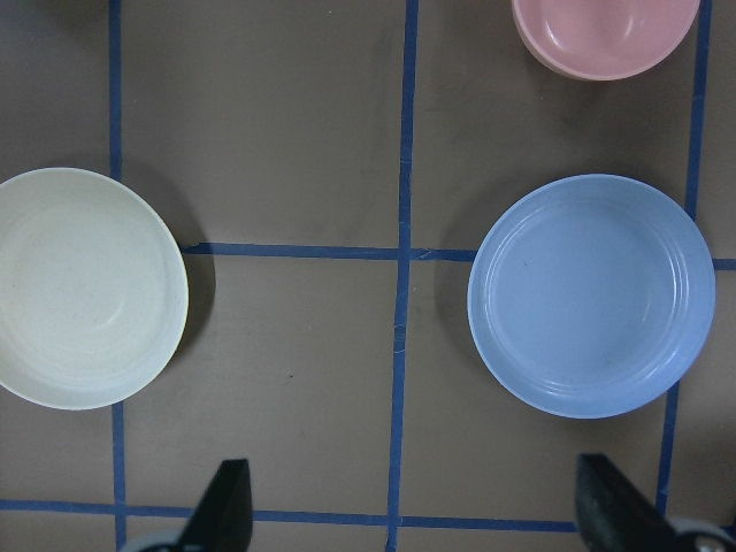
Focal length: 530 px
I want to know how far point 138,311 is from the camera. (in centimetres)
45.6 centimetres.
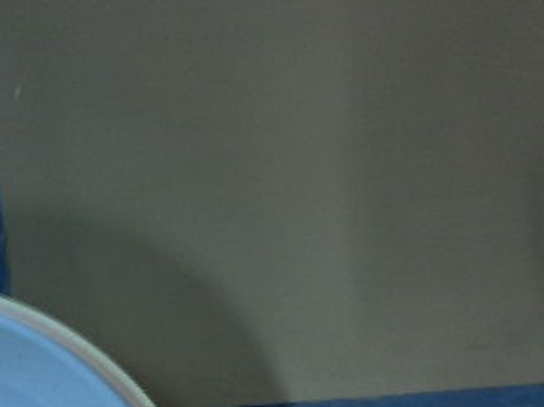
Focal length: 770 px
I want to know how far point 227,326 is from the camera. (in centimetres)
25.6 centimetres.
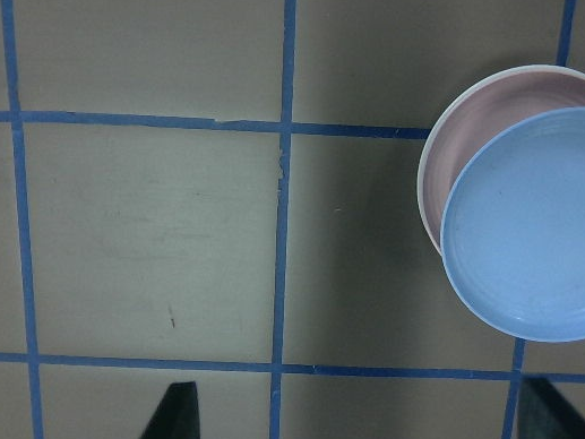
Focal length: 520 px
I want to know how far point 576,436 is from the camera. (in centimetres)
11.4 centimetres.
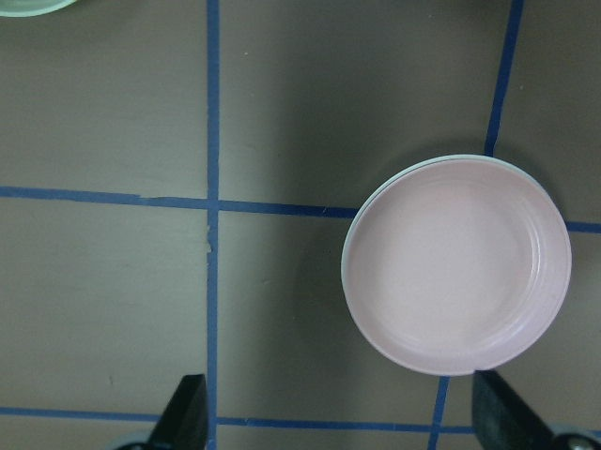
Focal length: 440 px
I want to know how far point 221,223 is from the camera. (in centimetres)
40.1 centimetres.
